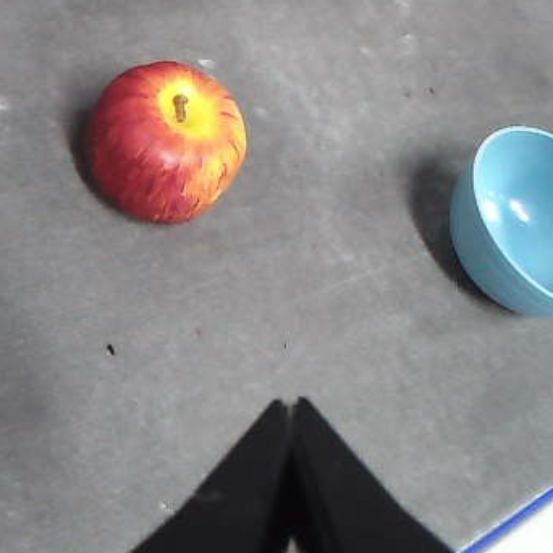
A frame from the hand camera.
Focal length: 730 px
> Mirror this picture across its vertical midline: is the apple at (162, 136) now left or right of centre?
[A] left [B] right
B
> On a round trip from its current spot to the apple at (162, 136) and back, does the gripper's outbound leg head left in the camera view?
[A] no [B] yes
B
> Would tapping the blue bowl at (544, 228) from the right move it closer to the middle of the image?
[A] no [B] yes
B
